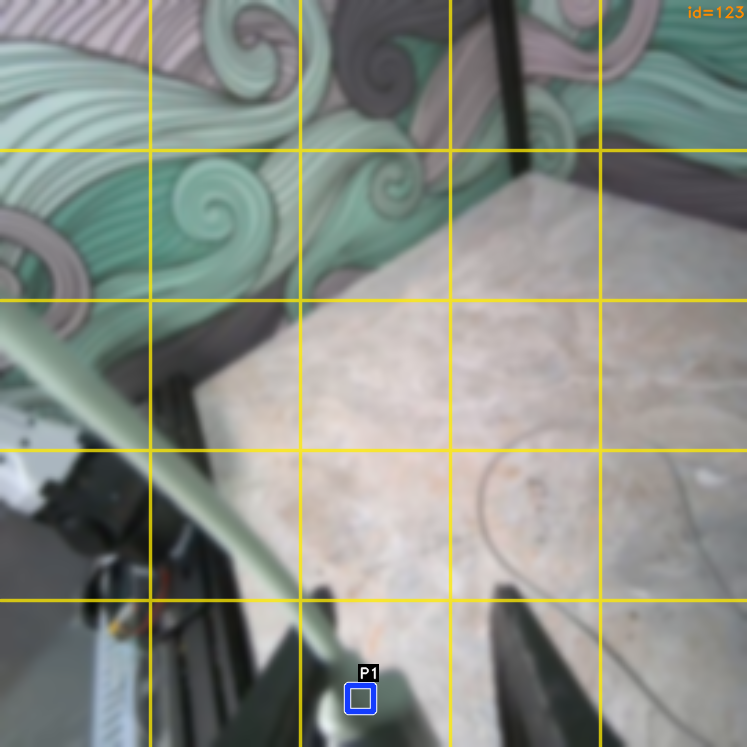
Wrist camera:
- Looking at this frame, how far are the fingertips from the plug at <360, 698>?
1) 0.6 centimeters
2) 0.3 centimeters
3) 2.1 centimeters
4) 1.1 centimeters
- 3) 2.1 centimeters
